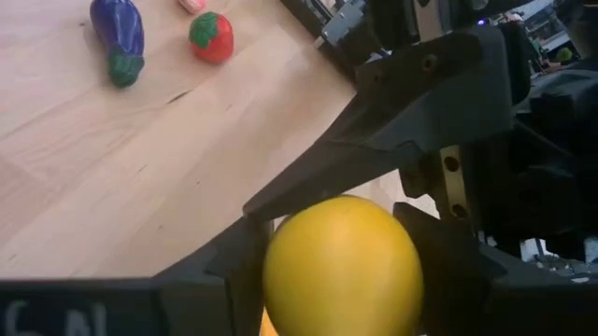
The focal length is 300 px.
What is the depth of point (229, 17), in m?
0.369
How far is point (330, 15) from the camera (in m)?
0.504
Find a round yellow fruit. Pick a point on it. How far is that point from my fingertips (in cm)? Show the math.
Where the fingertips would meet: pixel (327, 216), depth ≈ 10.9 cm
Round yellow fruit: pixel (343, 283), depth ≈ 7.2 cm
Forward = object depth − fingertip depth = 7.2 − 10.9 = -3.7 cm
Right of the fingertips ≈ 0.0 cm
Down from the fingertips ≈ 1.0 cm
Total distance = √(forward² + right² + down²) = √((-3.7)² + 0.0² + 1.0²) = 3.8 cm
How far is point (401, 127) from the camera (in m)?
0.093
